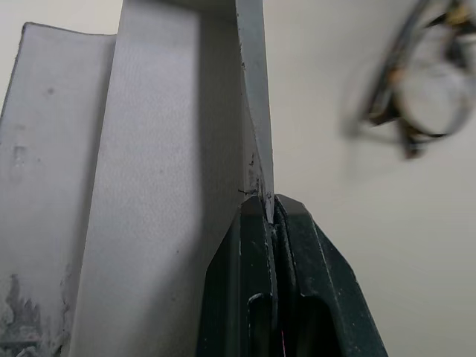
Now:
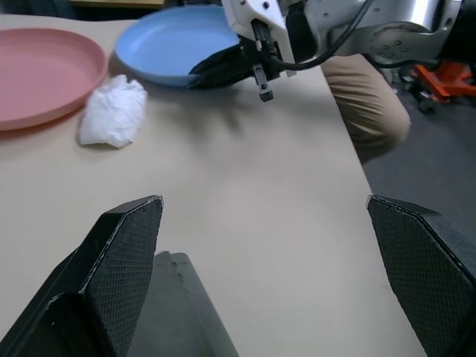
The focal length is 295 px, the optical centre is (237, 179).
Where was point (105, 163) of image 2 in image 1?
out of view
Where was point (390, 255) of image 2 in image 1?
on the gripper
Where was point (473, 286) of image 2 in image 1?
on the gripper
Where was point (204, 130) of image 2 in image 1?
out of view
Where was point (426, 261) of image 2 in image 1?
on the gripper
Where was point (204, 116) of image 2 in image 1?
out of view
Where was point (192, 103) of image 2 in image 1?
out of view
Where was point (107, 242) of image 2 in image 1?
on the gripper
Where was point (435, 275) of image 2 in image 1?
on the gripper
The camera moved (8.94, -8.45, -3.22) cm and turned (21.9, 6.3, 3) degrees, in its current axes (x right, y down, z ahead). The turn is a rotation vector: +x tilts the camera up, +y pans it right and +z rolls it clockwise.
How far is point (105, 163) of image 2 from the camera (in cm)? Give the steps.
Match in image 1: out of view, so can't triangulate
Estimated depth ≈ 27.2 cm
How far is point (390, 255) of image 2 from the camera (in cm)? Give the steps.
Match in image 1: it moves with the camera, so can't triangulate
Estimated depth ≈ 8.8 cm
